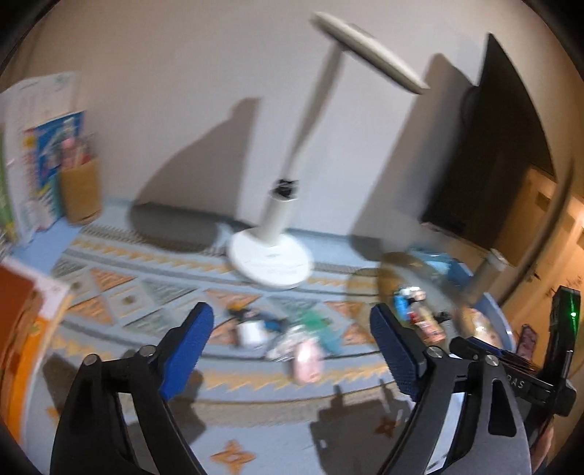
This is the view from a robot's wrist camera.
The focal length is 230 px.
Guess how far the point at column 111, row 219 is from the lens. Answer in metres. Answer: 0.345 m
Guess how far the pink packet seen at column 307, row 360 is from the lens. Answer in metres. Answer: 0.249 m
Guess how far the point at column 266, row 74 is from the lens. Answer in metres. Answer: 0.305 m
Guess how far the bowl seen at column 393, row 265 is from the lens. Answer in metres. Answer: 0.457 m
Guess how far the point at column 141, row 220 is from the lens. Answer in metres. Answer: 0.374 m
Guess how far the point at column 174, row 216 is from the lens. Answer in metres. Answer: 0.418 m
